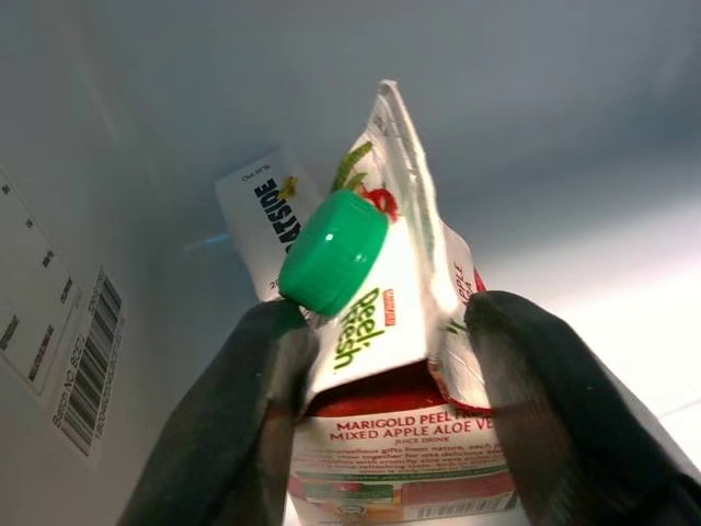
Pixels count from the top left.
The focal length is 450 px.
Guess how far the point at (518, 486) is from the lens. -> Looks like 0.083m.
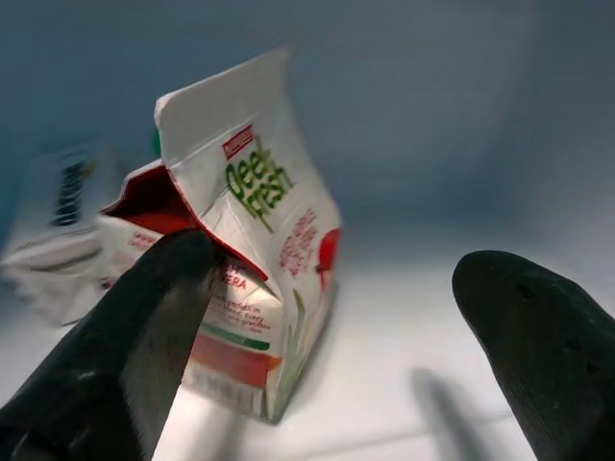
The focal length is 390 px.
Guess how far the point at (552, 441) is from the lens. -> Looks like 0.068m.
